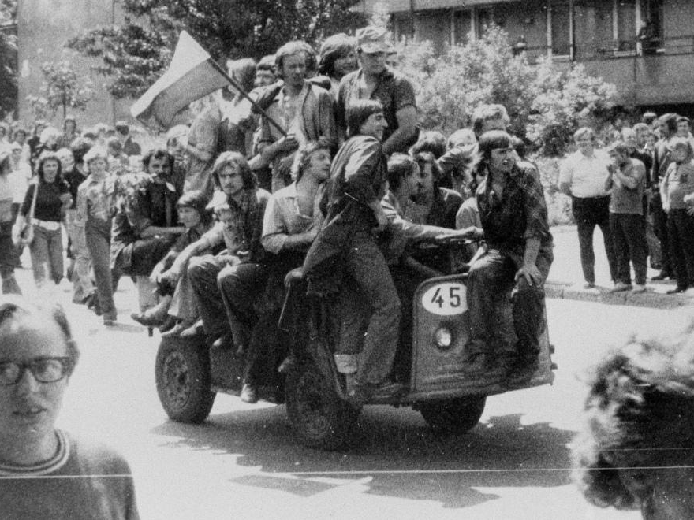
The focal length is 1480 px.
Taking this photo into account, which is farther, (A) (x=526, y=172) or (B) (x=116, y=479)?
(A) (x=526, y=172)

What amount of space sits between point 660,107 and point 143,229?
87.8ft

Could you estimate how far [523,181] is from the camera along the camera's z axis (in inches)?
308

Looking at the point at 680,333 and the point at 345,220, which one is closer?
the point at 680,333

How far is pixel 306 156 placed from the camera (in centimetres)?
802

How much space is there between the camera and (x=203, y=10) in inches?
1213

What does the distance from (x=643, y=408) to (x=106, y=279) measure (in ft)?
41.0

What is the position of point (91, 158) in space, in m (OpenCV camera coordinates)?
(-2.50, -0.99, 14.46)

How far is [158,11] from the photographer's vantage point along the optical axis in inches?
1287

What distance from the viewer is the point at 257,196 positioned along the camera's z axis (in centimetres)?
840

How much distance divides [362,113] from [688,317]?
5712 mm

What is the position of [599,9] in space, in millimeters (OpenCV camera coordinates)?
(6636, -6574, 38952)

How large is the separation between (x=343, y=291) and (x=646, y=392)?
18.6 feet

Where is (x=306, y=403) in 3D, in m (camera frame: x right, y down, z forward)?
(-0.22, 0.76, 7.86)

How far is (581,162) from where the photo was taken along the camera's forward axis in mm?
15169

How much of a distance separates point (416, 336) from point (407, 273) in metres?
0.43

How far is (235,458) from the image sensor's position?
25.9 feet

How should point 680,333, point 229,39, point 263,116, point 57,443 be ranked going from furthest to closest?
point 229,39, point 263,116, point 57,443, point 680,333

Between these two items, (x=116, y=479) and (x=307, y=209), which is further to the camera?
(x=307, y=209)

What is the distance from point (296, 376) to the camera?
310 inches

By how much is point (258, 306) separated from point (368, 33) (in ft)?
5.60

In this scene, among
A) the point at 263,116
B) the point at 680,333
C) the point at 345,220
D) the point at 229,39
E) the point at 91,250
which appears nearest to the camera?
the point at 680,333

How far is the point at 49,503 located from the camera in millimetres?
2575
